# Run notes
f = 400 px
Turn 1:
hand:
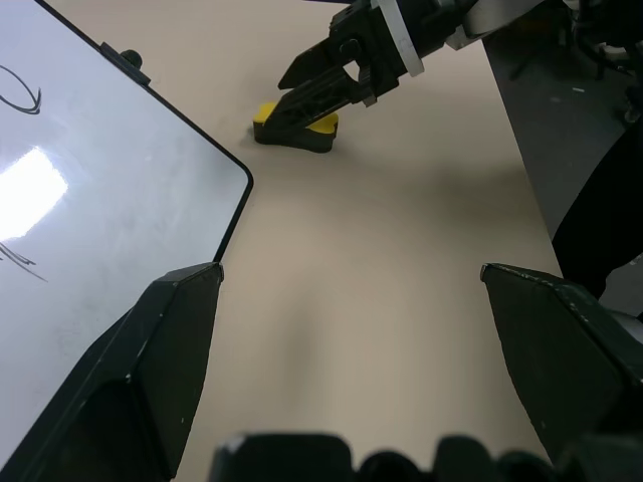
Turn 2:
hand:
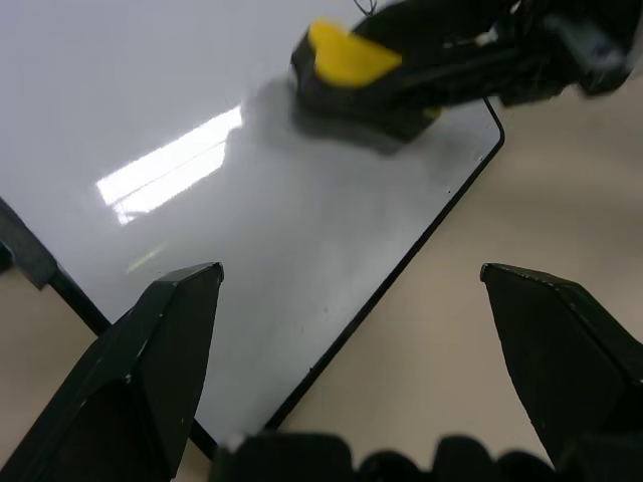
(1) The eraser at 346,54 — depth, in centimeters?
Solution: 15.0 cm
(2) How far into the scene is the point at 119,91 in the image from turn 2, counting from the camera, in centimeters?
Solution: 13.7 cm
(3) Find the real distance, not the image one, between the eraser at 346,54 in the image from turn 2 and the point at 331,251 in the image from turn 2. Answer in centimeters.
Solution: 8.0 cm
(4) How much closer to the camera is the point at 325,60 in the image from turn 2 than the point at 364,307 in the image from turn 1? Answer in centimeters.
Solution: 8.9 cm
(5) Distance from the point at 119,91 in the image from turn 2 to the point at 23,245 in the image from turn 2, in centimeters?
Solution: 6.1 cm
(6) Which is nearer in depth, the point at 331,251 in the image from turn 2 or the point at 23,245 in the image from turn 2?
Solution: The point at 23,245 in the image from turn 2
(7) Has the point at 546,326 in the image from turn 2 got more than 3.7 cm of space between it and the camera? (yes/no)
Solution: Yes
